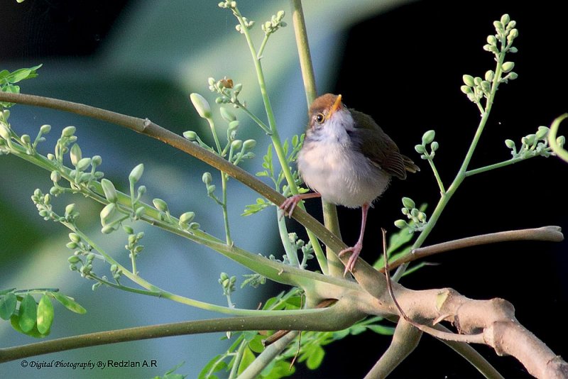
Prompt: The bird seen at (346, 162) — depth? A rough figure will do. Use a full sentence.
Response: The bird seen at (346, 162) lies at roughly 44cm from the camera.

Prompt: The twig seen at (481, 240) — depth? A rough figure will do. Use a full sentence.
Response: The twig seen at (481, 240) lies at roughly 35cm from the camera.

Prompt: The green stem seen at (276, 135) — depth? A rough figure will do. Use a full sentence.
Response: The green stem seen at (276, 135) lies at roughly 38cm from the camera.

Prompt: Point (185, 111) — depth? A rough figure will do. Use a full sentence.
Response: Point (185, 111) lies at roughly 55cm from the camera.

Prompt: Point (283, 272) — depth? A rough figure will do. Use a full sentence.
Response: Point (283, 272) lies at roughly 37cm from the camera.

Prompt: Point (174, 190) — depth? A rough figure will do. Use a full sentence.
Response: Point (174, 190) lies at roughly 55cm from the camera.

